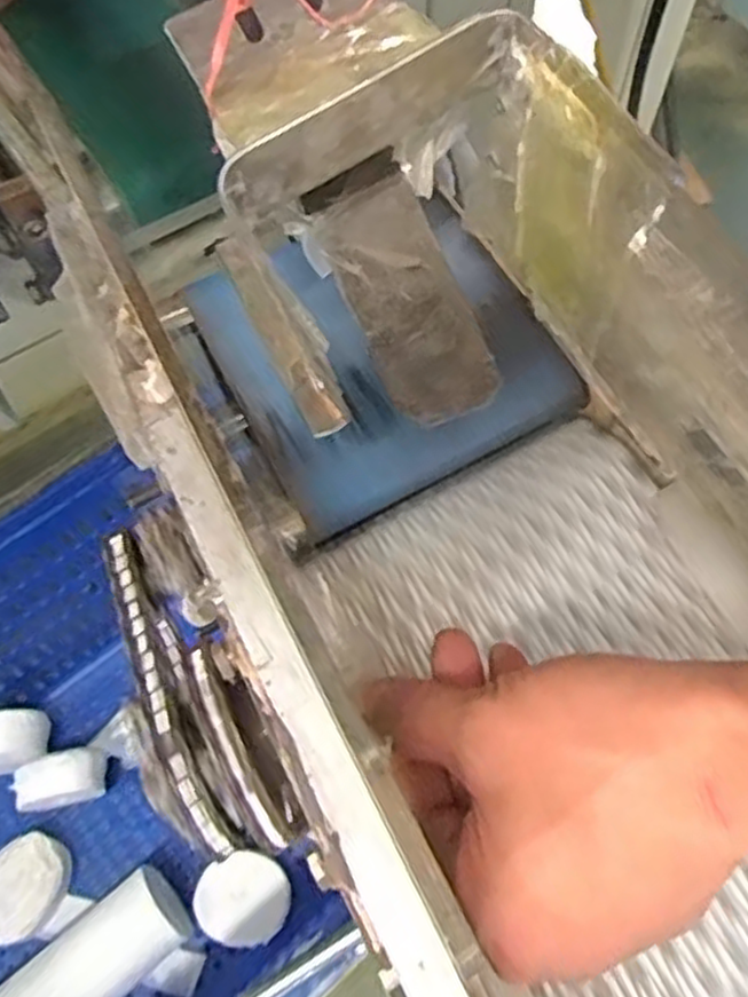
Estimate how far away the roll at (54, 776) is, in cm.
92.1
